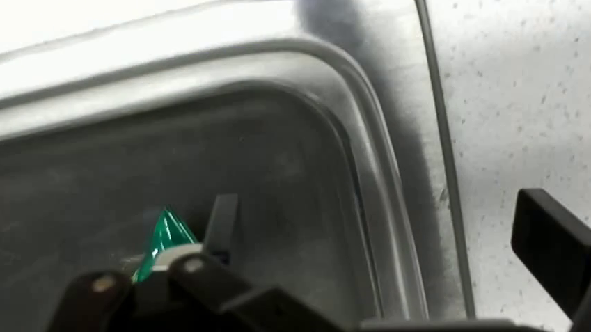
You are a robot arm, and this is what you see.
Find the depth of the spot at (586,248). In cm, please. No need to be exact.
12
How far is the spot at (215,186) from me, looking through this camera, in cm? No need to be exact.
28
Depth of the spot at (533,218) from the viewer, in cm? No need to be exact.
15
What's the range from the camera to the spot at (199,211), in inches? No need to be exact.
11
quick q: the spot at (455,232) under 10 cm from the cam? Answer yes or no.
No.
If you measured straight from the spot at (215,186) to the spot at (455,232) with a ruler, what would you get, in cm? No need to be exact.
13
